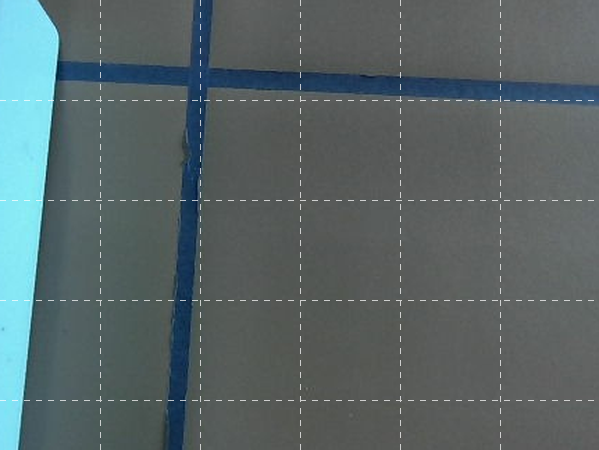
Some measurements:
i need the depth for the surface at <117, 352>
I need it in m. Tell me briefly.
It's roughly 0.336 meters from the lens.
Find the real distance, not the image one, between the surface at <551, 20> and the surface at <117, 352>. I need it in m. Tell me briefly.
About 0.289 meters apart.
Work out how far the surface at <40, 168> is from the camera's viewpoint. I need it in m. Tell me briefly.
Estimated at 0.329 meters.
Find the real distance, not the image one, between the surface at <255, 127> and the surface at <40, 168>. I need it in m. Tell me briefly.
Estimated: 0.115 meters.
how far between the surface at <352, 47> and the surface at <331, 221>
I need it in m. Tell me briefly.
The distance is about 0.093 meters.
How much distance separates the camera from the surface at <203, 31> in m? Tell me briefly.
Maybe 0.347 meters.
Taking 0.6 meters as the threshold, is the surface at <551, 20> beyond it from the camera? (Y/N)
N
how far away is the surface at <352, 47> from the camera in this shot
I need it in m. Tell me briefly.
0.349 meters from the camera.
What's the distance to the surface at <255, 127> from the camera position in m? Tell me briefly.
Estimated at 0.345 meters.
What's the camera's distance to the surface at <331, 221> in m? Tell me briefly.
Estimated at 0.344 meters.
